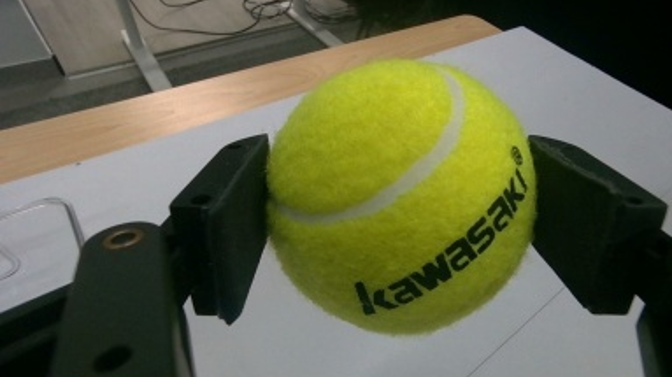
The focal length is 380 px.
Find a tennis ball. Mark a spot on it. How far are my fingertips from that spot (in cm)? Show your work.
Where the fingertips would meet: pixel (388, 178), depth ≈ 10.8 cm
Tennis ball: pixel (400, 177), depth ≈ 8.1 cm
Forward = object depth - fingertip depth = 8.1 - 10.8 = -2.7 cm
Right of the fingertips ≈ 0.1 cm
Down from the fingertips ≈ 0.1 cm
Total distance = sqrt(forward^2 + right^2 + down^2) = sqrt((-2.7)^2 + 0.1^2 + 0.1^2) = 2.7 cm
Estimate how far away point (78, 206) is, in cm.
27.9
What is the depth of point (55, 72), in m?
1.427
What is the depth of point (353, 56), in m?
0.512
